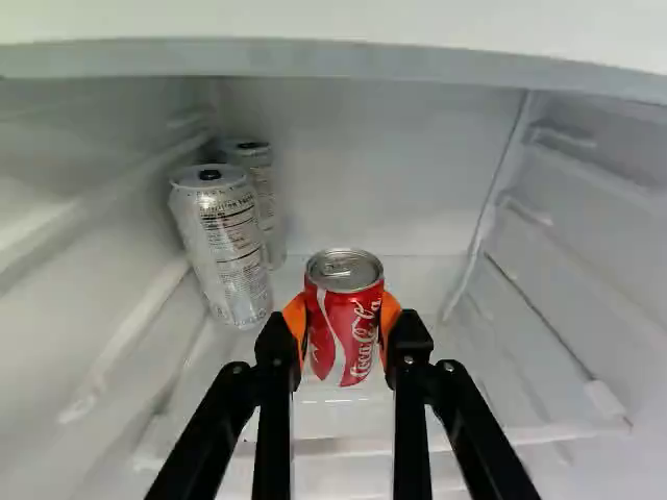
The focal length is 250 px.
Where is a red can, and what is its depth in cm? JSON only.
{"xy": [344, 328], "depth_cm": 17.2}
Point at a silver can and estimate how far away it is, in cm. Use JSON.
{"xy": [226, 250], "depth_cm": 20.1}
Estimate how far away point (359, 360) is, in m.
0.192
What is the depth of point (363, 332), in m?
0.178
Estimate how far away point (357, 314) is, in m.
0.167
